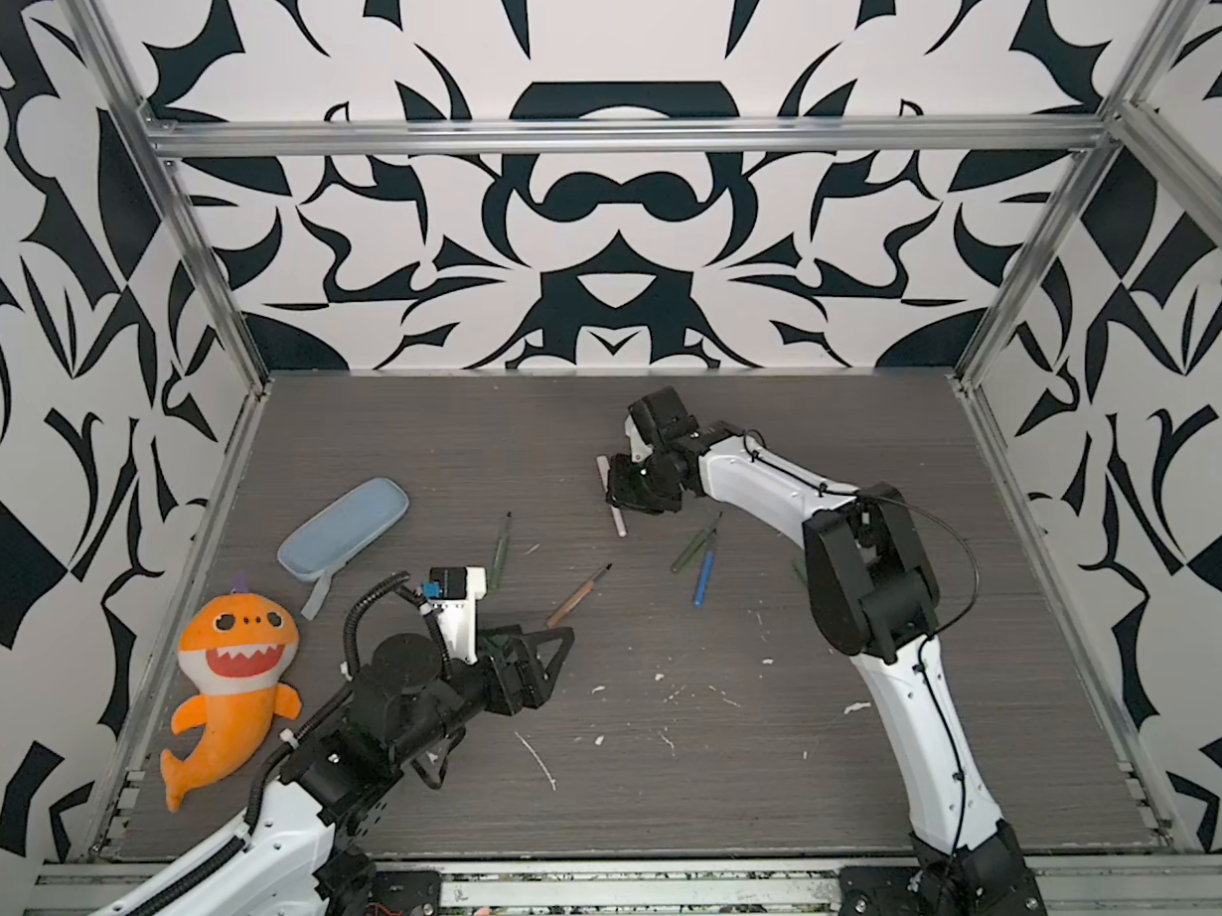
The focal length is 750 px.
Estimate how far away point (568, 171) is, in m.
1.023
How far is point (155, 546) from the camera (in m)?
0.978
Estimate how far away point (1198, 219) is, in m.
0.803
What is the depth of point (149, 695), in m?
0.946
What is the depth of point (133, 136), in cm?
95.1
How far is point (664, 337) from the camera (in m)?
1.247
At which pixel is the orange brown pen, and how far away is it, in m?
(585, 588), 0.981 m
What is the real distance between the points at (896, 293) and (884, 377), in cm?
15.1
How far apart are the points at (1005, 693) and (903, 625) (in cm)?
37.3
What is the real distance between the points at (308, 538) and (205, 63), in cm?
59.9
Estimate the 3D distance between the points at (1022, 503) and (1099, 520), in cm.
17.6
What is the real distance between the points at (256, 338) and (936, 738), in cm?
112.0
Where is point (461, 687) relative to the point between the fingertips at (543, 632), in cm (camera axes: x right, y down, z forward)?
-7.0, 2.6, -10.2
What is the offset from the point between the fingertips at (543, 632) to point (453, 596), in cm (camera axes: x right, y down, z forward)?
-8.1, -5.4, -8.6
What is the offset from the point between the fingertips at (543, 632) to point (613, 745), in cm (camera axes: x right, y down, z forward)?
7.6, 14.6, 7.0
